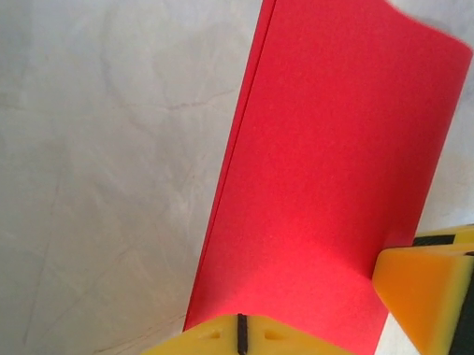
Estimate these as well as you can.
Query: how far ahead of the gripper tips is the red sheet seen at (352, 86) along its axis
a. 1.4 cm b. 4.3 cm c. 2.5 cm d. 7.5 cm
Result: b
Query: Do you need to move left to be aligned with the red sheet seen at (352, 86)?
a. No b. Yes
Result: a
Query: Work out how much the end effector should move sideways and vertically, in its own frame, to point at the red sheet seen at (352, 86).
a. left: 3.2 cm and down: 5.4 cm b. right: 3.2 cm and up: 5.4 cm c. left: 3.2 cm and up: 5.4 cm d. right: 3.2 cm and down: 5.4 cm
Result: b
